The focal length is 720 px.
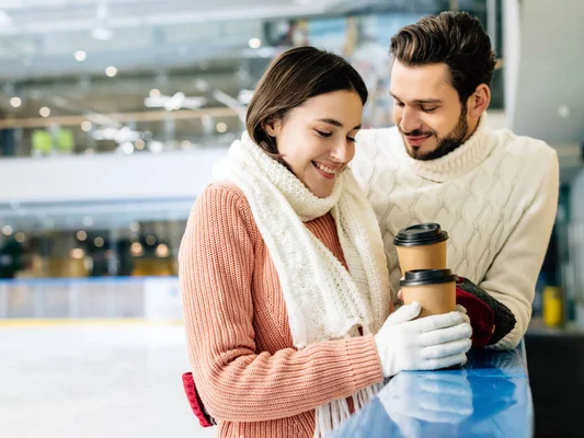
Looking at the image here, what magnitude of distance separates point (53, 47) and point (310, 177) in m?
18.5

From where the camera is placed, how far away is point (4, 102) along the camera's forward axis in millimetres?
19228

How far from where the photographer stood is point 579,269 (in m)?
15.3

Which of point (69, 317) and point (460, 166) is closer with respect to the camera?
point (460, 166)

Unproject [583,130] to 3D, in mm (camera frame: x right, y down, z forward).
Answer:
(5147, -1558, 12762)

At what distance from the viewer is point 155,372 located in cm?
870

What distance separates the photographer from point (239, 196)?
5.03 feet

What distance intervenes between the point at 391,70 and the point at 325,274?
77 centimetres

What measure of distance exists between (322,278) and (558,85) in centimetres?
834

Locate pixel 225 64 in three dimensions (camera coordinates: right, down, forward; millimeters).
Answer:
(-1628, -3776, 17650)

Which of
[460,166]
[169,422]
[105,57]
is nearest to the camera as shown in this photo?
[460,166]

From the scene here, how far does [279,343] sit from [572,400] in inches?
243

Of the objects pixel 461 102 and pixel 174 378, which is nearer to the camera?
pixel 461 102

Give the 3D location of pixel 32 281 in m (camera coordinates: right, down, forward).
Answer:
(-6.12, 1.49, 17.11)

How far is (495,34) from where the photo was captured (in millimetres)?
13137

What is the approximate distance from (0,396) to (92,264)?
10210 mm

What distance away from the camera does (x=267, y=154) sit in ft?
5.29

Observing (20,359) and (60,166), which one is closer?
(20,359)

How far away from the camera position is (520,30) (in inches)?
255

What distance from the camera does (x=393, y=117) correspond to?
6.65 ft

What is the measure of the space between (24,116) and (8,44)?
6.60 feet

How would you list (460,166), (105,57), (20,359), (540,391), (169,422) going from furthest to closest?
1. (105,57)
2. (20,359)
3. (540,391)
4. (169,422)
5. (460,166)

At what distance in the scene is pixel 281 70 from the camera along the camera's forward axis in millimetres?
1573
